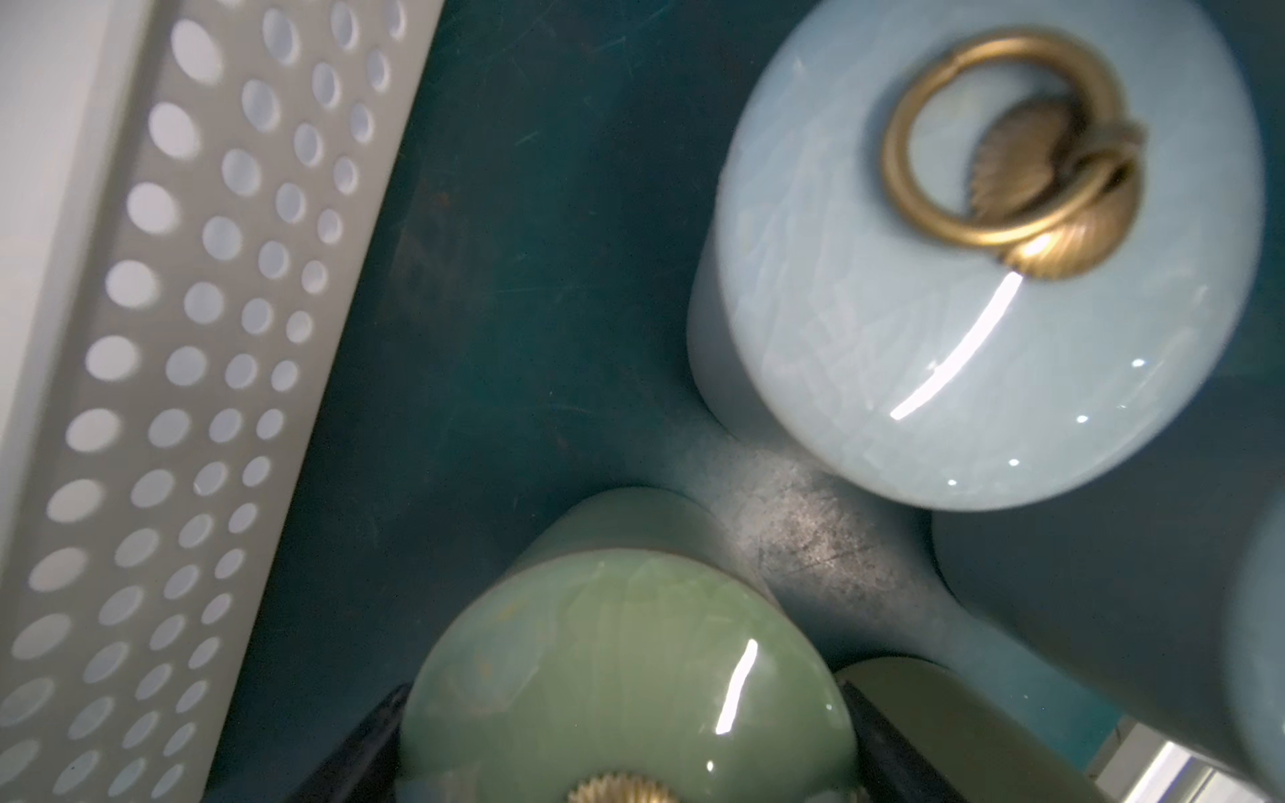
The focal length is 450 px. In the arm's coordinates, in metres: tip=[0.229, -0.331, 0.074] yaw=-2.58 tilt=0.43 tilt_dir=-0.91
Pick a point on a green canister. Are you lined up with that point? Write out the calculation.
Green canister: pixel (612, 660)
Spot straight below the gripper: (643, 578)
Error right in the image: about -0.002 m
Error up in the image: about 0.020 m (as if seen from straight overhead; perspective puts the point's pixel below the landing spot)
Image right, in the arm's axes = (cos(yaw), sin(yaw)) = (cos(-2.58), sin(-2.58)) = (-0.846, -0.533)
Image up, in the arm's axes = (-sin(yaw), cos(yaw)) = (0.533, -0.846)
Move = error right * image right + error up * image up = -0.002 * (-0.846, -0.533) + 0.020 * (0.533, -0.846) = (0.012, -0.016) m
Goal = tip + move = (0.229, -0.331) + (0.012, -0.016) = (0.241, -0.347) m
Length of the move = sqrt(0.012^2 + (-0.016)^2) = 0.02000 m
Lined up (within 0.02 m)? 0.02000 >= 0.02, so no
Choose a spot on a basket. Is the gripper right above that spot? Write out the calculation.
Basket: pixel (209, 333)
Spot straight below the gripper: (643, 578)
Error right in the image: about -0.092 m
Error up in the image: about 0.071 m
Image right, in the arm's axes = (cos(yaw), sin(yaw)) = (cos(-2.58), sin(-2.58)) = (-0.846, -0.533)
Image up, in the arm's axes = (-sin(yaw), cos(yaw)) = (0.533, -0.846)
Move = error right * image right + error up * image up = -0.092 * (-0.846, -0.533) + 0.071 * (0.533, -0.846) = (0.116, -0.011) m
Goal = tip + move = (0.229, -0.331) + (0.116, -0.011) = (0.345, -0.342) m
Length of the move = sqrt(0.116^2 + (-0.011)^2) = 0.117 m
Lined up (within 0.02 m)? 0.117 >= 0.02, so no
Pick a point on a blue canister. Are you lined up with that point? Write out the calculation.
Blue canister: pixel (973, 278)
Spot straight below the gripper: (643, 578)
Error right in the image: about 0.047 m
Error up in the image: about 0.071 m
Image right, in the arm's axes = (cos(yaw), sin(yaw)) = (cos(-2.58), sin(-2.58)) = (-0.846, -0.533)
Image up, in the arm's axes = (-sin(yaw), cos(yaw)) = (0.533, -0.846)
Move = error right * image right + error up * image up = 0.047 * (-0.846, -0.533) + 0.071 * (0.533, -0.846) = (-0.002, -0.085) m
Goal = tip + move = (0.229, -0.331) + (-0.002, -0.085) = (0.227, -0.416) m
Length of the move = sqrt((-0.002)^2 + (-0.085)^2) = 0.085 m
Lined up (within 0.02 m)? 0.085 >= 0.02, so no
